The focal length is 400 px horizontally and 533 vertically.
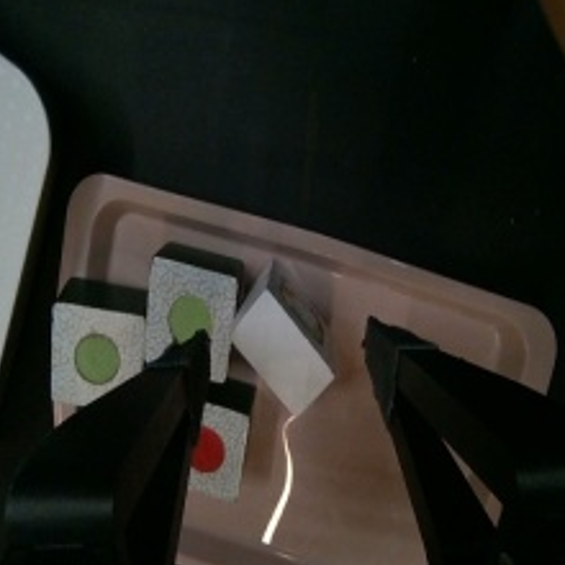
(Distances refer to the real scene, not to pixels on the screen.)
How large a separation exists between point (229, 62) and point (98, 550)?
0.150 m

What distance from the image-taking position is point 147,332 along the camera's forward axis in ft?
0.559

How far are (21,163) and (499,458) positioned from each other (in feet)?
0.568

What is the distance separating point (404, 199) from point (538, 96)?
0.192 feet

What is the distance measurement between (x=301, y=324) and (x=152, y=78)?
0.339 ft

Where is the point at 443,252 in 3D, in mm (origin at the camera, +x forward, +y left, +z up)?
(184, -72, 10)

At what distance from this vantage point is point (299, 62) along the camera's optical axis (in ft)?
0.564

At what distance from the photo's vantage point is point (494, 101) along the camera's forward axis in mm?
169

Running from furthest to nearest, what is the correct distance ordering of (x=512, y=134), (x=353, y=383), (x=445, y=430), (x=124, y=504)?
1. (x=353, y=383)
2. (x=512, y=134)
3. (x=445, y=430)
4. (x=124, y=504)

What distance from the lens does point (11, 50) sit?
0.178 meters

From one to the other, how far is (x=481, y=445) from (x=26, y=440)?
0.763 feet

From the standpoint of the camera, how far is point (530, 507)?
7.2cm

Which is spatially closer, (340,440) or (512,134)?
(512,134)

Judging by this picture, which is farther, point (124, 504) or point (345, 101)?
point (345, 101)

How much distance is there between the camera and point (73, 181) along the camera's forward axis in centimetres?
18.9

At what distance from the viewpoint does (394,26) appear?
0.545ft

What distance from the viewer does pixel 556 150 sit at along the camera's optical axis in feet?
0.559

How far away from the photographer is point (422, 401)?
10.5cm

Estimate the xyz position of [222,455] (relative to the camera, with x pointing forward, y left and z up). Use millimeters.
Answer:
(181, 28, -59)

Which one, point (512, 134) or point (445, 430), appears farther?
point (512, 134)

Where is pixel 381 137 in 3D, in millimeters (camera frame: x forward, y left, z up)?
(176, -42, 46)

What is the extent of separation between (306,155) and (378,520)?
0.486 feet

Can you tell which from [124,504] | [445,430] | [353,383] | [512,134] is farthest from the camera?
[353,383]
